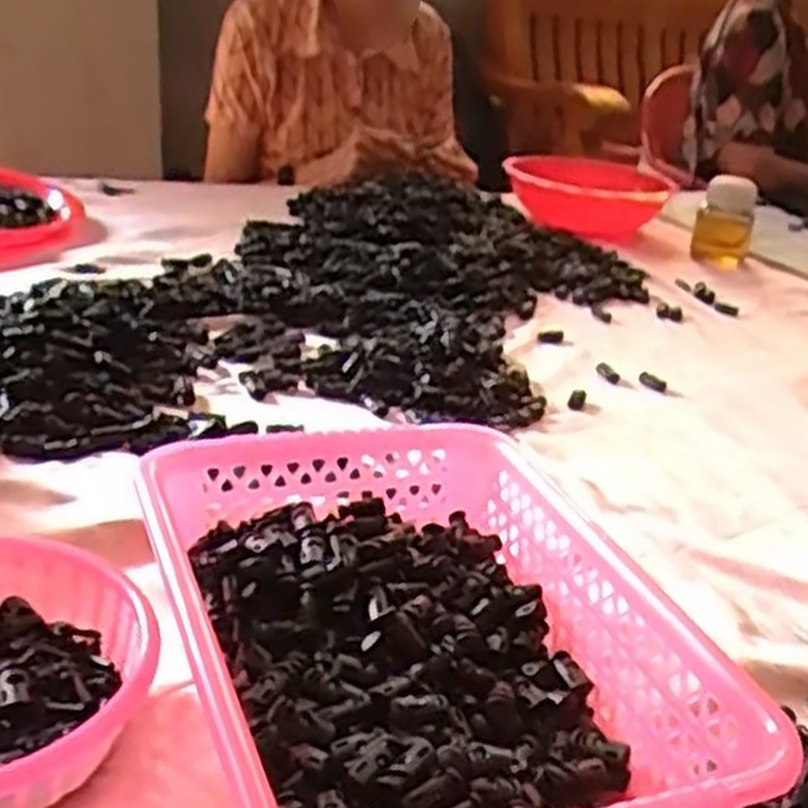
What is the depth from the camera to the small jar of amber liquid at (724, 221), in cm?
134.7
